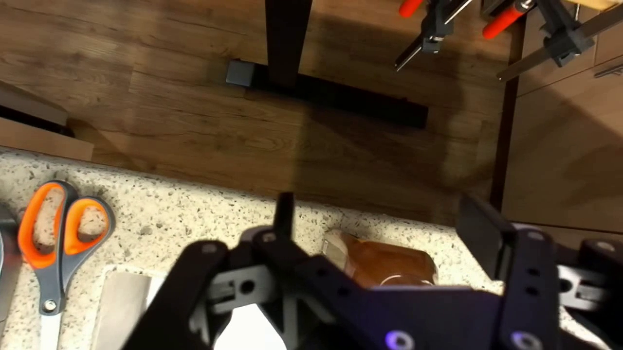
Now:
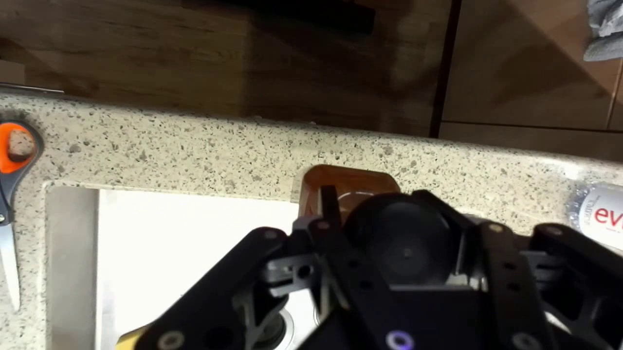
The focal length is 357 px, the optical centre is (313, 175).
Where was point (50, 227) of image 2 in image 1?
[100, 319]
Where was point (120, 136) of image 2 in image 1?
[195, 220]
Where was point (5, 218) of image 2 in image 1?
[56, 305]
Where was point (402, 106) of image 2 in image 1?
[455, 201]
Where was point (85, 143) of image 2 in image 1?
[158, 225]
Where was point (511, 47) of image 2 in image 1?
[581, 147]
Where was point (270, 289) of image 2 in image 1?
on the gripper
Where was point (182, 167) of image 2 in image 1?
hidden
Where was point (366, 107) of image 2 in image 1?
[417, 201]
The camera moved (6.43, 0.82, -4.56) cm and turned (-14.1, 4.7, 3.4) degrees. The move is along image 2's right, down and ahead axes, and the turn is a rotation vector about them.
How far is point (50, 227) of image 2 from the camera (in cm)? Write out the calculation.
Match in image 1: (100, 319)
Lens distortion: small
Corrected for the turn = (100, 319) rotated by (14.1, -4.7, -3.4) degrees = (82, 242)
Parallax in x = 82 - 50 = 32 px
Pixels from centre = 82 - 313 = -231 px
Depth = (focal length * move right - pixels from centre * move ahead) / parallax = (357 * 6.43 - (-231) * (-4.56)) / 32 = (2295.51 - 1053.36) / 32 = 1242.15 / 32 = 38.8 cm
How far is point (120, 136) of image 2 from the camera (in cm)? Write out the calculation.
Match in image 1: (195, 220)
Lens distortion: small
Corrected for the turn = (195, 220) rotated by (14.1, -4.7, -3.4) degrees = (162, 140)
Parallax in x = 162 - 120 = 42 px
Pixels from centre = 162 - 313 = -151 px
Depth = (focal length * move right - pixels from centre * move ahead) / parallax = (357 * 6.43 - (-151) * (-4.56)) / 42 = (2295.51 - 688.56) / 42 = 1606.95 / 42 = 38.3 cm
